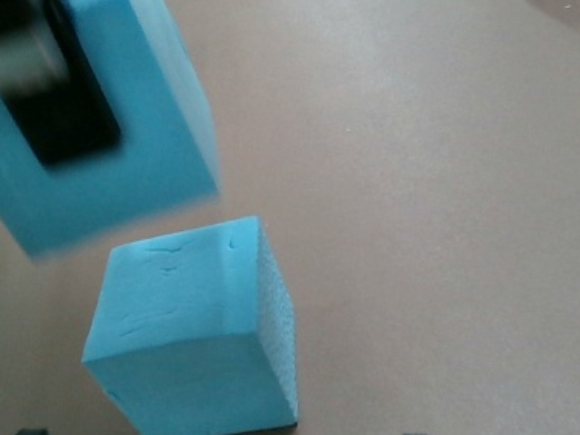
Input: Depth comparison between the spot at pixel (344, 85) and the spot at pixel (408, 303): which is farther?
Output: spot at pixel (344, 85)
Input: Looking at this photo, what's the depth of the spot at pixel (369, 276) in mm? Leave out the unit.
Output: 277
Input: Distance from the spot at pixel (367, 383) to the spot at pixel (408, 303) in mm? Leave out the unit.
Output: 42
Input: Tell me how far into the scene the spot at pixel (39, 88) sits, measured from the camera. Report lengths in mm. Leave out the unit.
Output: 129
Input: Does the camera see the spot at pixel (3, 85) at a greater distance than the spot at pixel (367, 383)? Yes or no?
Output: No.
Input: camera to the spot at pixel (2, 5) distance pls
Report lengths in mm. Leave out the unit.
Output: 115
